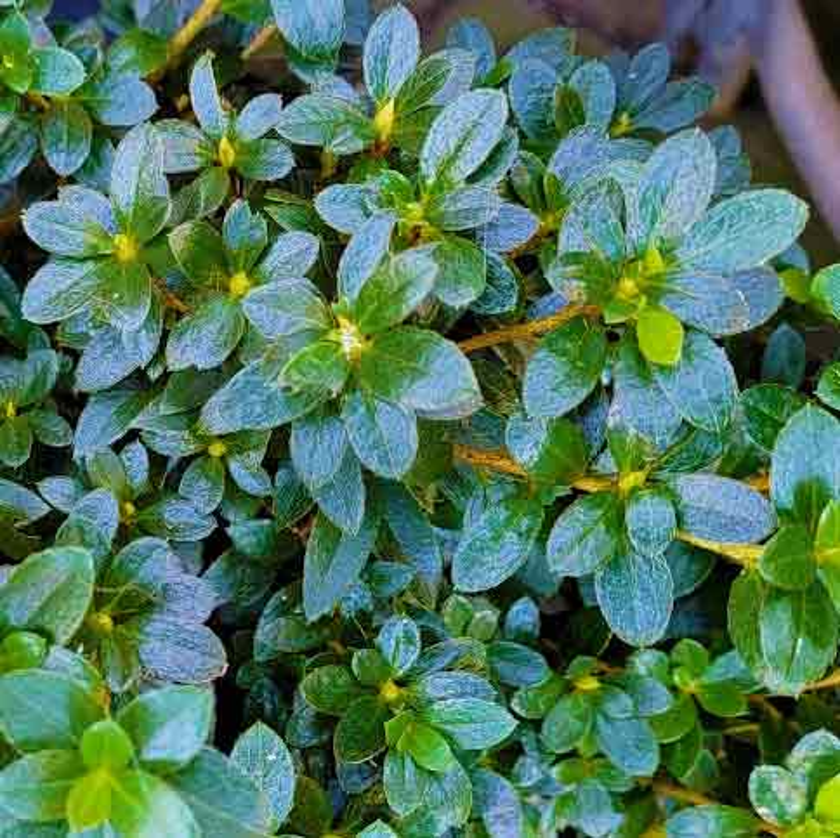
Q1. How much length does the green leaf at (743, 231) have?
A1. 27 millimeters.

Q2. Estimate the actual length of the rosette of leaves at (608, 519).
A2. 66 millimeters.

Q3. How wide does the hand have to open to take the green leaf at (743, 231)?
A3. 14 millimeters.

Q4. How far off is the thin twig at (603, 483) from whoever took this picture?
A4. 401 millimeters.

